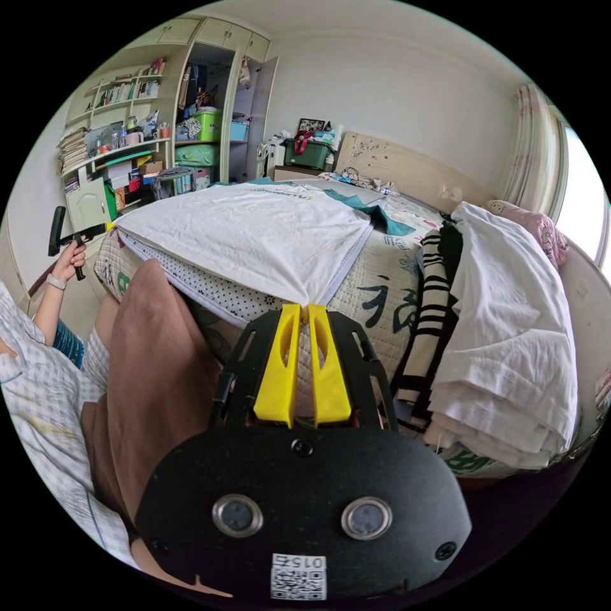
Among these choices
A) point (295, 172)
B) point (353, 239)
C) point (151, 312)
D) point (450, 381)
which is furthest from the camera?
point (295, 172)

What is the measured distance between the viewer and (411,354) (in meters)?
0.18

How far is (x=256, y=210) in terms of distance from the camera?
39.6 centimetres

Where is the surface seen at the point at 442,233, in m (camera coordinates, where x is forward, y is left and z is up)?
(0.317, -0.318, 0.171)

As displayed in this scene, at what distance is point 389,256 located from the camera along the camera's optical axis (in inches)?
14.46

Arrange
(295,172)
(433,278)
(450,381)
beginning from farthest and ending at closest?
(295,172) → (433,278) → (450,381)

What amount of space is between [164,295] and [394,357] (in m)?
0.32

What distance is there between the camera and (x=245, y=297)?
214 mm

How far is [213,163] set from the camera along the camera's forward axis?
2082mm

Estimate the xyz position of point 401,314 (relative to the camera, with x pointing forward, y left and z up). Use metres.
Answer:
(0.238, -0.141, -0.010)

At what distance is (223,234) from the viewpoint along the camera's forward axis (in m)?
0.28

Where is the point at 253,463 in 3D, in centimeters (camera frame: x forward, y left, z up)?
(3.9, 1.5, -4.5)

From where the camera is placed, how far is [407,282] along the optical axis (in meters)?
0.30

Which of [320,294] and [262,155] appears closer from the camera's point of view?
[320,294]

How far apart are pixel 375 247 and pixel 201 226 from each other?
1.259 feet

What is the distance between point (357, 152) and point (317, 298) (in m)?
3.06

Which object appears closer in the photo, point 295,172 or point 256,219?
point 256,219

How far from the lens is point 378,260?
1.120 feet

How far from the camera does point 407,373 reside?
17.3 centimetres

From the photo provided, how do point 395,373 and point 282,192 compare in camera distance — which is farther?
point 282,192

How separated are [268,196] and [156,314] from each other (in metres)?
0.51

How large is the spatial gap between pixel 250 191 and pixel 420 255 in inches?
23.84

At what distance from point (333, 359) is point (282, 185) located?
3.127 feet
